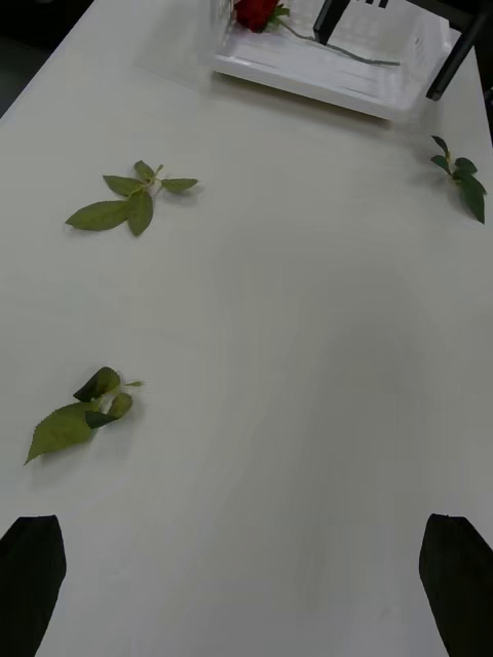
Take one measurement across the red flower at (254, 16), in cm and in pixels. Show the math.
Physical size ≈ 6.1 cm
Edges: (235, 16), (269, 16)
Size in the image = 269 - 235 = 34 px
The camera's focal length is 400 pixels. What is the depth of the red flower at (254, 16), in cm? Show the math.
Distance = focal length × physical size / size in the image = 400 × 6.1 / 34 = 71.8 cm
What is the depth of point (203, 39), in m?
0.599
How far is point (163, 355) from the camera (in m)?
0.413
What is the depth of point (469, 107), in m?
0.735
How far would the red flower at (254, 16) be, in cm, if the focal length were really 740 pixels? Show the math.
Distance = focal length × physical size / size in the image = 740 × 6.1 / 34 = 132.8 cm
